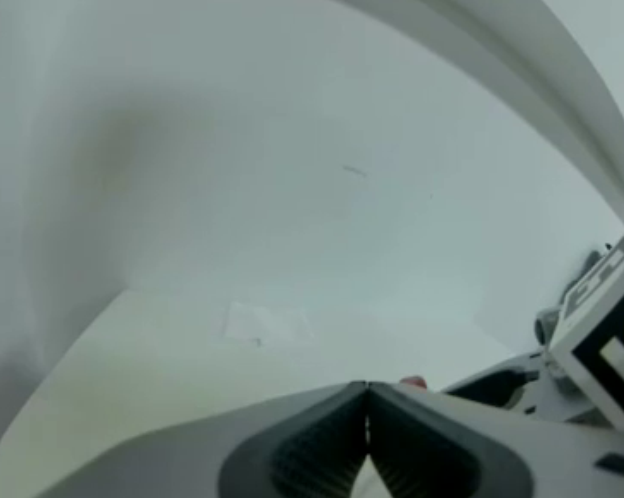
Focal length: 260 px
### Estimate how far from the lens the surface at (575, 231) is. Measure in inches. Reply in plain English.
The surface at (575, 231) is at a depth of 24.0 in.

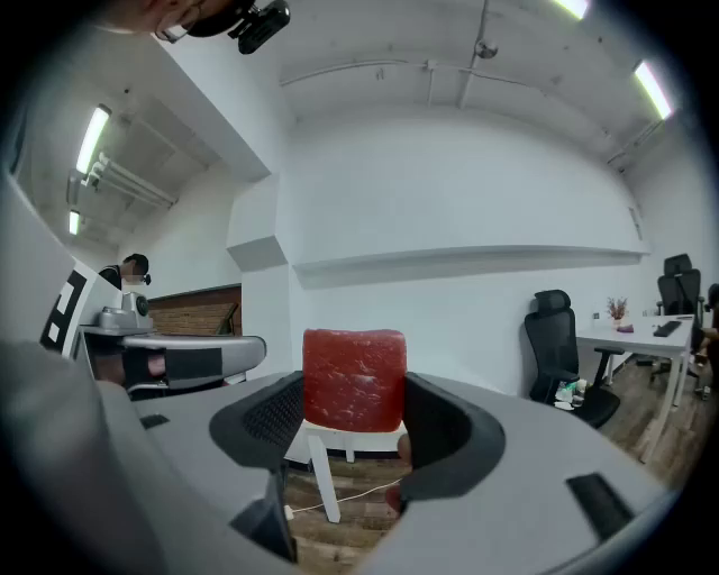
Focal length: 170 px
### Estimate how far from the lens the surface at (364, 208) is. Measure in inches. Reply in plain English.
The surface at (364, 208) is at a depth of 40.8 in.

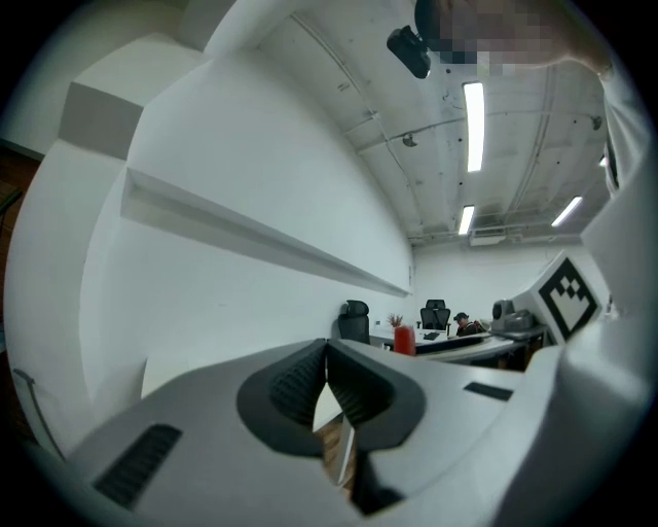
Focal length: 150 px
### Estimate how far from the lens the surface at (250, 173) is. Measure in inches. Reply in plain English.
The surface at (250, 173) is at a depth of 26.9 in.

